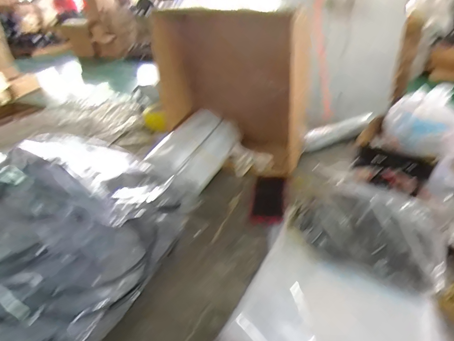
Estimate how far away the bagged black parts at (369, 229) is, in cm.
57.9
